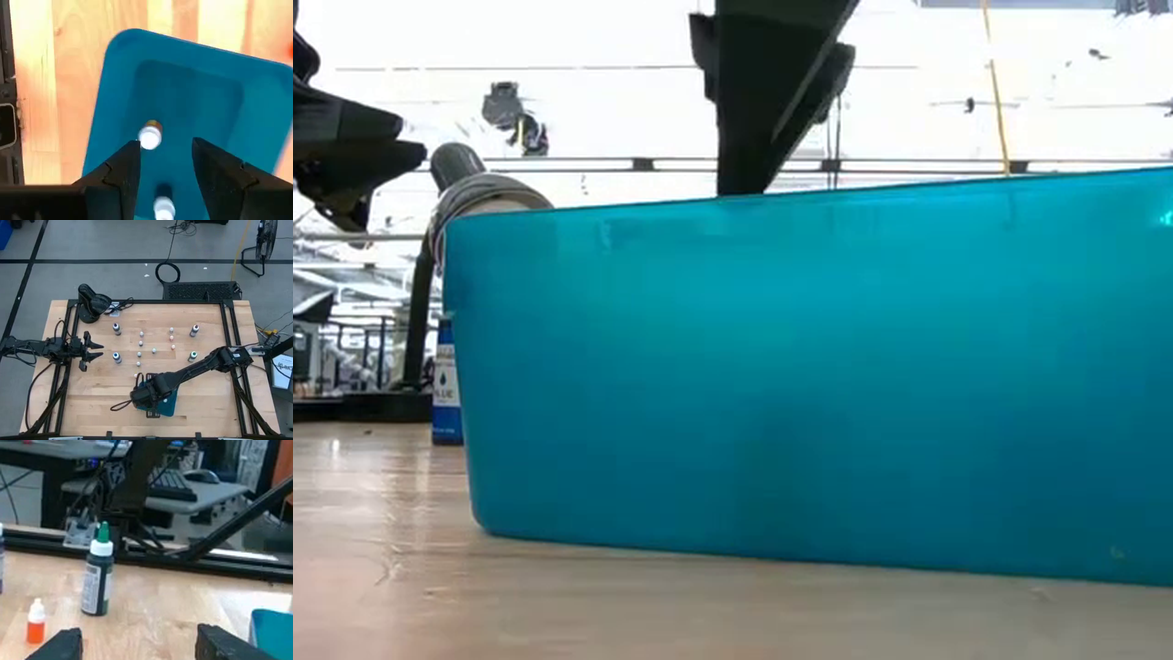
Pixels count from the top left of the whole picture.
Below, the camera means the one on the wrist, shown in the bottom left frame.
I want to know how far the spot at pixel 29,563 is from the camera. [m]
Somewhere near 0.70 meters.
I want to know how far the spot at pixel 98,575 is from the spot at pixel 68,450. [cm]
The distance is about 73 centimeters.
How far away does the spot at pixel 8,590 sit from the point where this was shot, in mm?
That's 588 millimeters.
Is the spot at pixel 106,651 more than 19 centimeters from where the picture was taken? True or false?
true
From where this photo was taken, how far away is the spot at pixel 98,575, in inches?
Its depth is about 21 inches.
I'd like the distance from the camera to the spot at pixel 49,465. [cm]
Roughly 114 centimeters.
